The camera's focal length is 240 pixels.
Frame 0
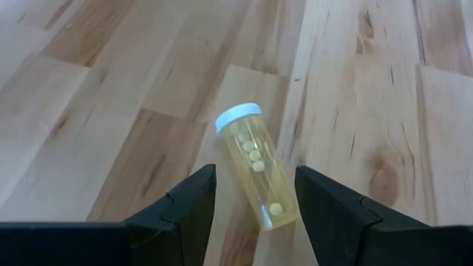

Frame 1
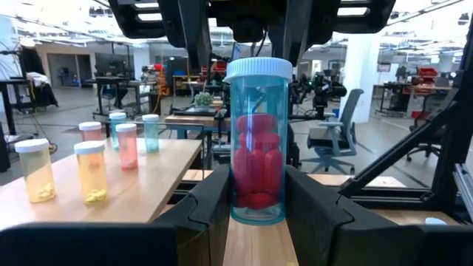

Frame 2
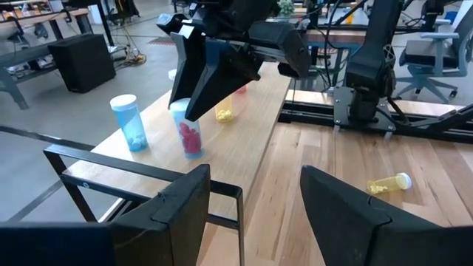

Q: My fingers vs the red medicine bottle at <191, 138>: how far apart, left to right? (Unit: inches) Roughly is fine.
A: For the red medicine bottle at <191, 138>: 2 inches left.
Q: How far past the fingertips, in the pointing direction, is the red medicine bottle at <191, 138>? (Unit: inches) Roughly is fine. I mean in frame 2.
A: 5 inches.
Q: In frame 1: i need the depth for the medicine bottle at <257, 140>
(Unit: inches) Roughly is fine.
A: Looks like 4 inches.
